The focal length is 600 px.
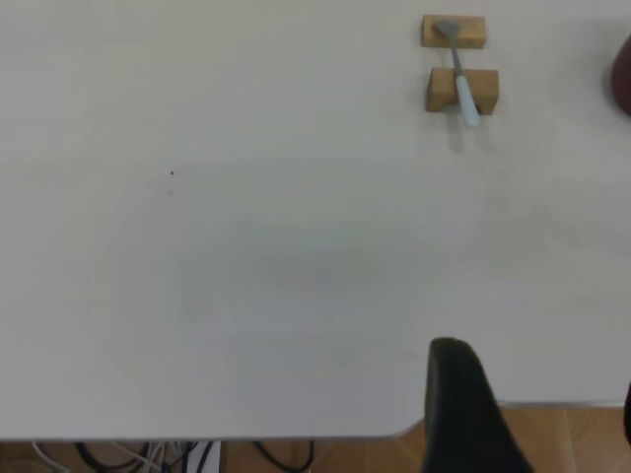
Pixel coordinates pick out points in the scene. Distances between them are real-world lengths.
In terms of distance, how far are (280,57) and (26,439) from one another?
411 millimetres

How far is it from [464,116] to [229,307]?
10.36 inches

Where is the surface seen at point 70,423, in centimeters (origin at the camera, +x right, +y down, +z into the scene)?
(-19.2, 13.7, 46.5)

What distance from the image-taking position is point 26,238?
0.530 meters

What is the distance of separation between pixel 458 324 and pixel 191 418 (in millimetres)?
224

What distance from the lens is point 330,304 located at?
50.2 cm

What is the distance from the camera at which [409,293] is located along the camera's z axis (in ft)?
1.659

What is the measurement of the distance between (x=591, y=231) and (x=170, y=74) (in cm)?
42.2

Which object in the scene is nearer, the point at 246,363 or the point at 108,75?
the point at 246,363

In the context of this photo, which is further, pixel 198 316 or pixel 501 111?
pixel 501 111

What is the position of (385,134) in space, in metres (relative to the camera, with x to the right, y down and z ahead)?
(0.060, -0.104, 0.572)

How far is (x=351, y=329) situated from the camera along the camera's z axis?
0.493 metres

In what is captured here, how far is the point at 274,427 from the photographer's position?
1.517 ft

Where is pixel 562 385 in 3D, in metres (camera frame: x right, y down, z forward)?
(0.186, 0.110, 0.473)

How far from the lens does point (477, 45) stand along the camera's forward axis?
0.611 m

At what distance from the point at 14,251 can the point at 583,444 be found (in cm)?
116.1

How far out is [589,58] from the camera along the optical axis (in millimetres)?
607

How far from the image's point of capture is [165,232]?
53.1cm

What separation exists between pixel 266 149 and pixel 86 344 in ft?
0.761

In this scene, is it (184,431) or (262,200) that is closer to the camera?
(184,431)

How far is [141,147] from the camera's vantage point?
56.8cm
